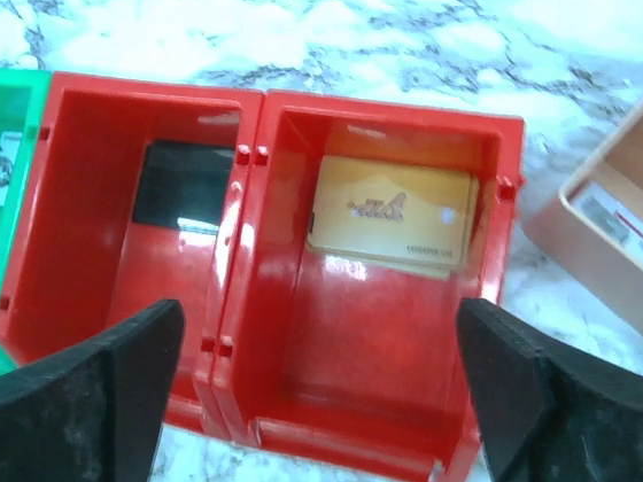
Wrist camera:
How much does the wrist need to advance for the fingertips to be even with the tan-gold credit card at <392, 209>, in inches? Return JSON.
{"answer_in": 4.7}
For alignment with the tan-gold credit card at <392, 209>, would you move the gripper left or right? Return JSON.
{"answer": "right"}
